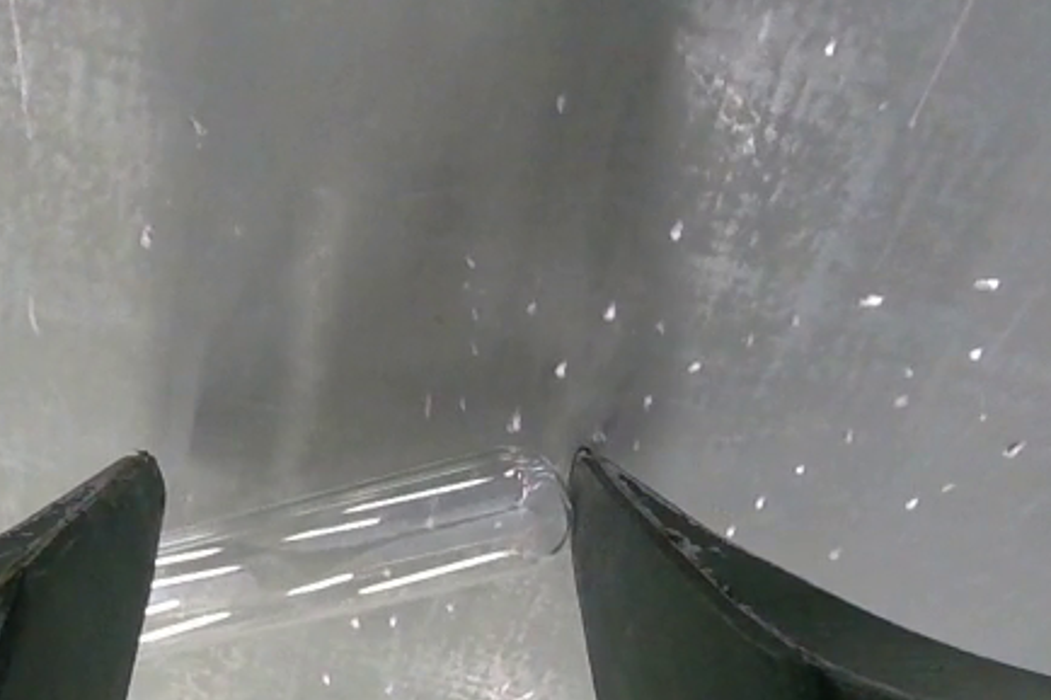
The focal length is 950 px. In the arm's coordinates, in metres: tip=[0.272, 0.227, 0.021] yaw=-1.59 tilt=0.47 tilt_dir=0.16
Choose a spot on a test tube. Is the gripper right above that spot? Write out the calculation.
Test tube: at (444, 529)
Spot straight below the gripper: (368, 447)
Gap right in the image: about 0.013 m
Gap up in the image: about -0.015 m
Image right, in the arm's axes = (cos(yaw), sin(yaw)) = (cos(-1.59), sin(-1.59)) = (-0.019, -1.000)
Image up, in the arm's axes = (-sin(yaw), cos(yaw)) = (1.000, -0.019)
Move = gap right * image right + gap up * image up = 0.013 * (-0.019, -1.000) + (-0.015) * (1.000, -0.019) = (-0.015, -0.013) m
Goal = tip + move = (0.272, 0.227) + (-0.015, -0.013) = (0.257, 0.214) m
Length of the move = sqrt((-0.015)^2 + (-0.013)^2) = 0.01985 m
Lined up (within 0.02 m)? 0.01985 < 0.02, so yes
